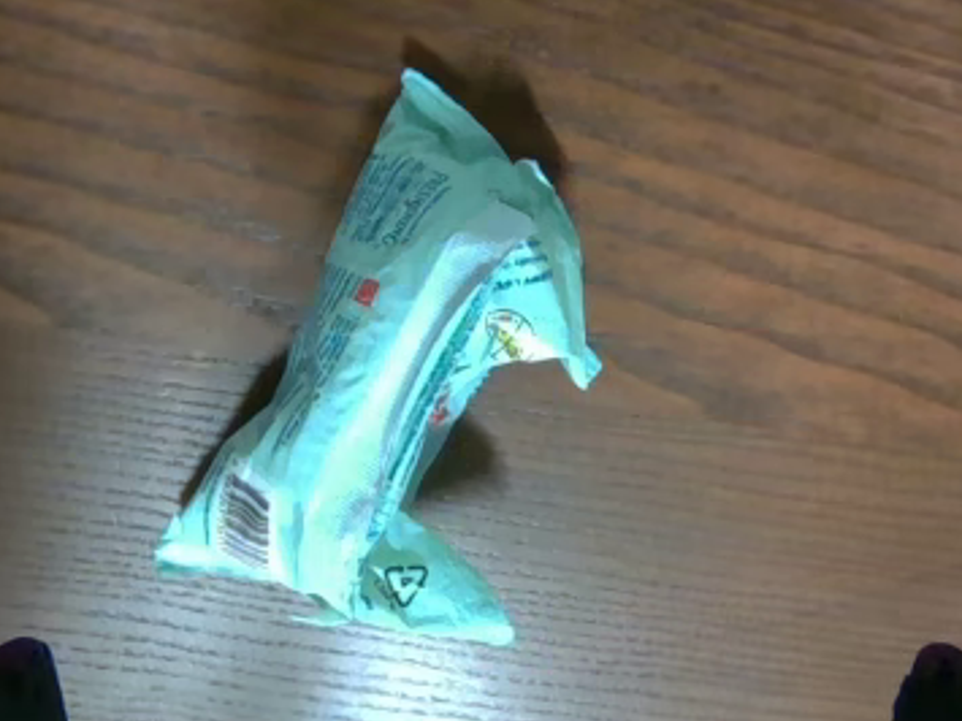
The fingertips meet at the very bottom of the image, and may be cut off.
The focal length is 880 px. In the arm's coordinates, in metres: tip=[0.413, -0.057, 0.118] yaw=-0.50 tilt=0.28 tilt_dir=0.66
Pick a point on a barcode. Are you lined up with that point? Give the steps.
Barcode: pixel (245, 502)
Spot straight below the gripper: (421, 473)
Error right in the picture ≈ -0.036 m
Error up in the picture ≈ -0.008 m
Picture right, in the arm's axes = (cos(yaw), sin(yaw)) = (cos(-0.50), sin(-0.50)) = (0.878, -0.479)
Picture up, in the arm's axes = (-sin(yaw), cos(yaw)) = (0.479, 0.878)
Move = error right × picture right + error up × picture up = -0.036 × (0.878, -0.479) + (-0.008) × (0.479, 0.878) = (-0.035, 0.010) m
Target = tip + move = (0.413, -0.057) + (-0.035, 0.010) = (0.378, -0.047) m
Distance to move = √((-0.035)² + 0.010²) = 0.036 m
Lined up (within 0.02 m)? 0.036 ≥ 0.02, so no
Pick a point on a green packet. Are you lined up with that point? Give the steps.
Green packet: pixel (451, 277)
Spot straight below the gripper: (421, 473)
Error right in the picture ≈ 0.006 m
Error up in the picture ≈ 0.039 m
Picture right, in the arm's axes = (cos(yaw), sin(yaw)) = (cos(-0.50), sin(-0.50)) = (0.878, -0.479)
Picture up, in the arm's axes = (-sin(yaw), cos(yaw)) = (0.479, 0.878)
Move = error right × picture right + error up × picture up = 0.006 × (0.878, -0.479) + 0.039 × (0.479, 0.878) = (0.024, 0.031) m
Target = tip + move = (0.413, -0.057) + (0.024, 0.031) = (0.437, -0.026) m
Distance to move = √(0.024² + 0.031²) = 0.039 m
Lined up (within 0.02 m)? 0.039 ≥ 0.02, so no
